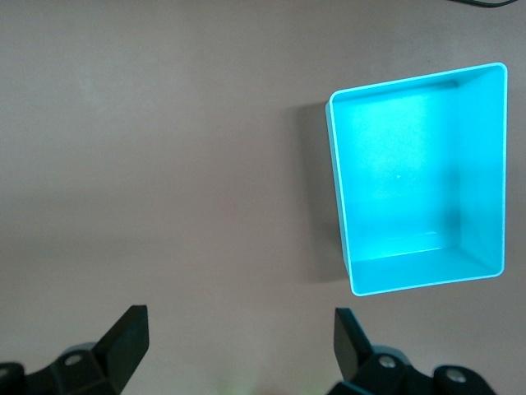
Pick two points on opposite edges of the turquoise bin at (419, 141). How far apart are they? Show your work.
Real span ≈ 23.5 cm
Edge pixels: (336, 190), (505, 170)
Span in the image = √((505 − 336)² + (190 − 170)²) = 170 px
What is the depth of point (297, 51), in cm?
51.4
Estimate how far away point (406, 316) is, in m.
0.62
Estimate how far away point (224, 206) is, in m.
0.58
